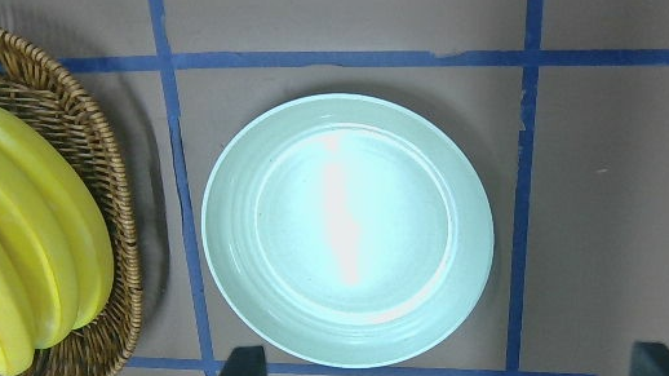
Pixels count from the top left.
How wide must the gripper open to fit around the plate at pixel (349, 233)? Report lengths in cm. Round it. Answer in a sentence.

The width of the plate at pixel (349, 233) is 20 cm.

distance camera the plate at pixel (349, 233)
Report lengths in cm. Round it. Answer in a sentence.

From the viewpoint of this photo, the plate at pixel (349, 233) is 42 cm away.

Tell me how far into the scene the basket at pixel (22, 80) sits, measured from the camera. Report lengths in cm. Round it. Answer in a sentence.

The depth of the basket at pixel (22, 80) is 40 cm.

